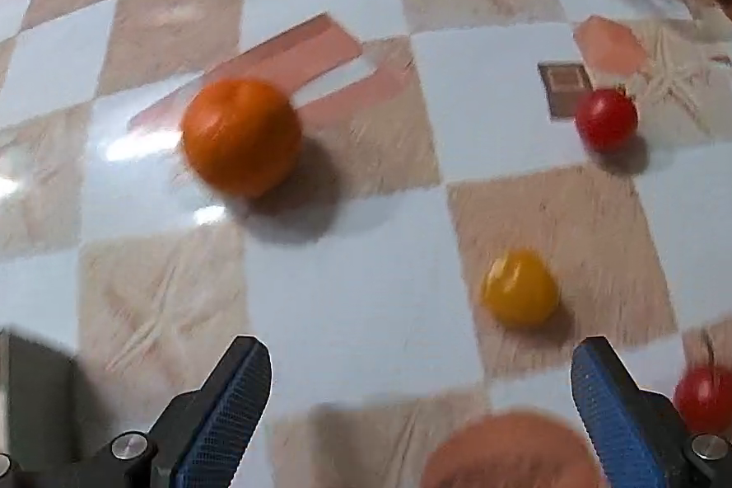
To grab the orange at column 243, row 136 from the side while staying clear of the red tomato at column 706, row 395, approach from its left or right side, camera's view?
left

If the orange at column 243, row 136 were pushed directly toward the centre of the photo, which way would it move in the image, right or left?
right

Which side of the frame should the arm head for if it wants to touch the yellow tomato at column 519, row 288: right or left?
right

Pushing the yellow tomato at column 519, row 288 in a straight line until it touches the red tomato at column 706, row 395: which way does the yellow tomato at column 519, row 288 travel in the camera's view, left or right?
right

